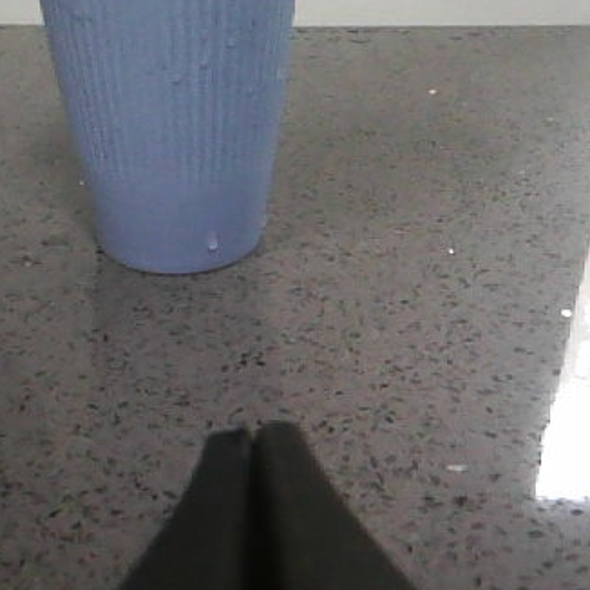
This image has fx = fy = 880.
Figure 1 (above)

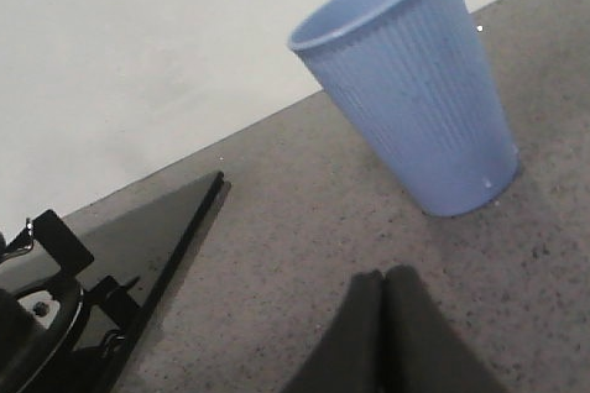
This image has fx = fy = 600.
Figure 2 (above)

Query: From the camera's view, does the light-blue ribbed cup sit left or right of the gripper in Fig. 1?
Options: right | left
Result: left
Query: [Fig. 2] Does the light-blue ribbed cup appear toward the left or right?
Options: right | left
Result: right
